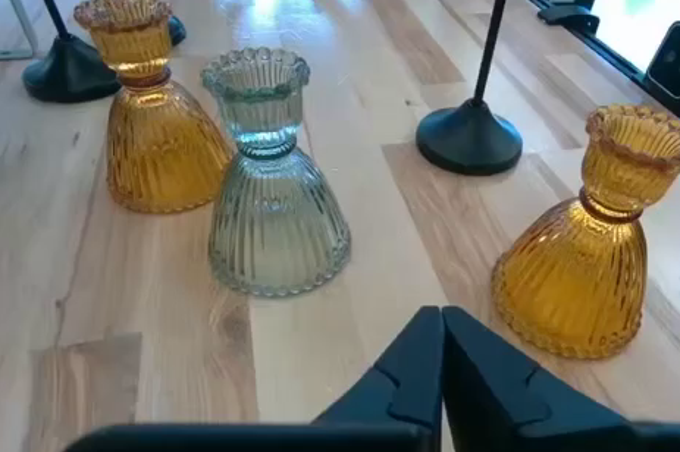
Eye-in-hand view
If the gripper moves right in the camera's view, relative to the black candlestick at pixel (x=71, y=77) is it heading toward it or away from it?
away from it

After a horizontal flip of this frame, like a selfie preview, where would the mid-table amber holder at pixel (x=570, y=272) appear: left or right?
left

